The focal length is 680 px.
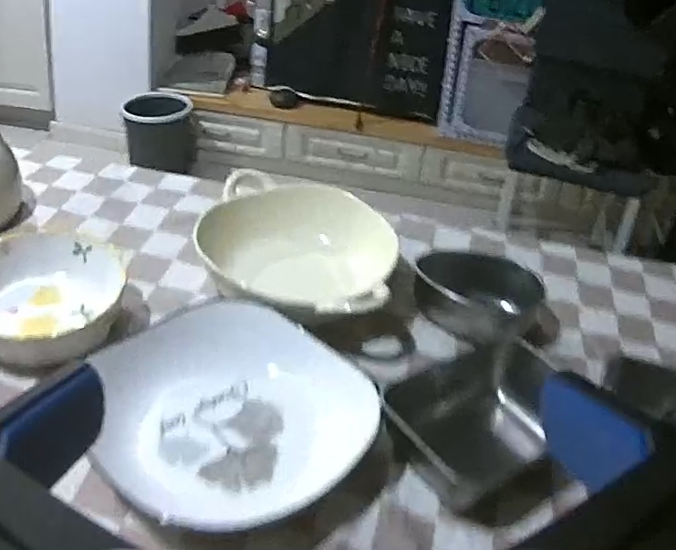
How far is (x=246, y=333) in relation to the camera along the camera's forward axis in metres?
0.494

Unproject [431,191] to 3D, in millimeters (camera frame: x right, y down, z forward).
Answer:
(317, -282, 2283)

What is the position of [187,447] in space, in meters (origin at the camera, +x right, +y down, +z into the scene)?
(-0.097, 0.113, 0.426)

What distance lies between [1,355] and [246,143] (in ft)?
6.354

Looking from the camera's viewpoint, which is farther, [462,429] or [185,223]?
[185,223]

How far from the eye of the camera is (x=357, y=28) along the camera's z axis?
2.105m

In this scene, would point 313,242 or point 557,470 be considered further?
point 313,242

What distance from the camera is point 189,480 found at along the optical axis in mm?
401

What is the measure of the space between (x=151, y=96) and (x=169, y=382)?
197.0 cm

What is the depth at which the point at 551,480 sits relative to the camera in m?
0.433

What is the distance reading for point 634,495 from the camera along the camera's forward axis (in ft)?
0.229

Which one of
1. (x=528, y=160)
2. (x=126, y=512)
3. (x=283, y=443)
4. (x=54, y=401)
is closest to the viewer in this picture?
(x=54, y=401)

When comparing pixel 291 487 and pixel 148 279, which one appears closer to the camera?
pixel 291 487

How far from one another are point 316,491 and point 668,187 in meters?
1.661

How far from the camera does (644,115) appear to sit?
1770 millimetres

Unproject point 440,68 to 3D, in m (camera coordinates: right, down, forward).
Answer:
(0.332, -0.658, 2.093)

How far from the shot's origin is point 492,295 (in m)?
0.581

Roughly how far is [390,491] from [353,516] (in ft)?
0.105

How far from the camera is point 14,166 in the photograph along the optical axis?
0.612m

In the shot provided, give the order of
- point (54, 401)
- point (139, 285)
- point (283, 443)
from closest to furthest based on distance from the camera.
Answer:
point (54, 401), point (283, 443), point (139, 285)

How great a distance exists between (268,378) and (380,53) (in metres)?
1.837

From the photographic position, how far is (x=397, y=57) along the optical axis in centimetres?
211.6

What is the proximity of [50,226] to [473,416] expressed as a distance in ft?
1.445
